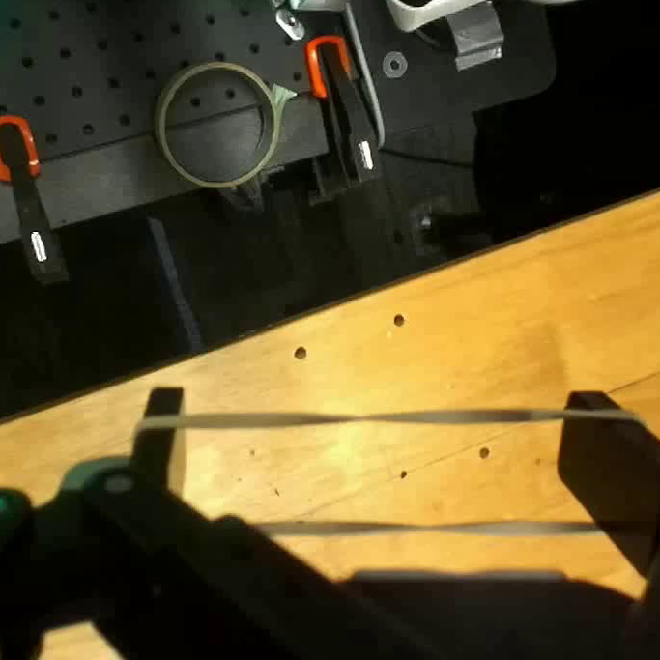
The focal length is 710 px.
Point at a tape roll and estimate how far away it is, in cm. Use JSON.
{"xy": [274, 96], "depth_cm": 51.1}
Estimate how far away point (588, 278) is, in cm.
57.5
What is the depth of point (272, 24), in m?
0.508
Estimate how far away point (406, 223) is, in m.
1.617
